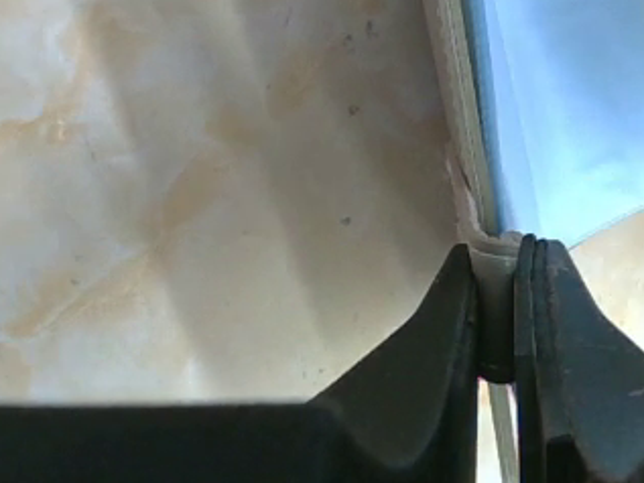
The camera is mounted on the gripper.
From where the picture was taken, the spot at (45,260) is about 178 millimetres away.
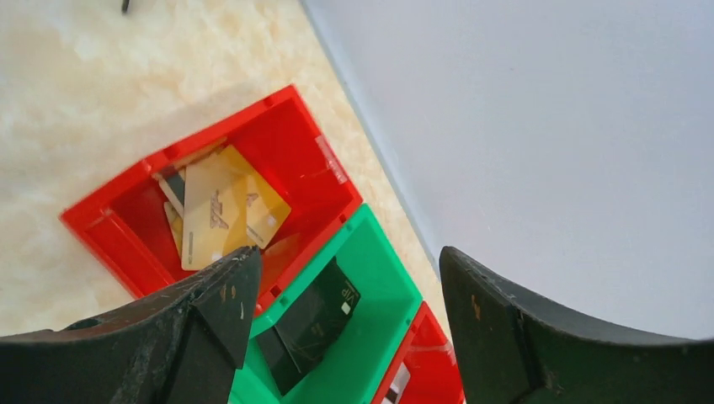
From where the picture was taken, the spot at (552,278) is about 460 millimetres away.
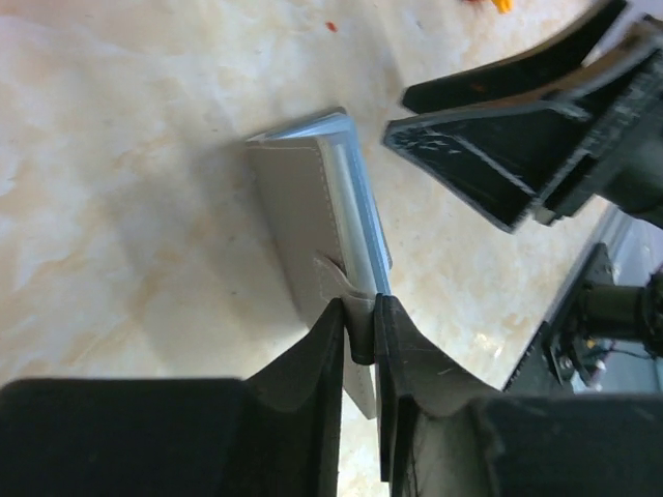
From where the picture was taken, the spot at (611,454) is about 30 millimetres away.
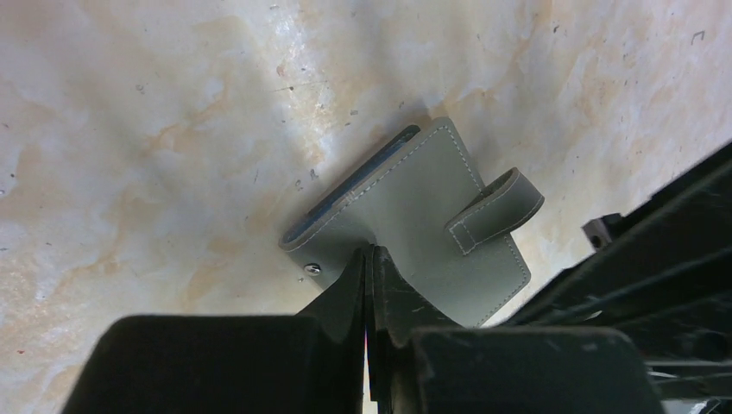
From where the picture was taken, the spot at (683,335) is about 106 millimetres away.
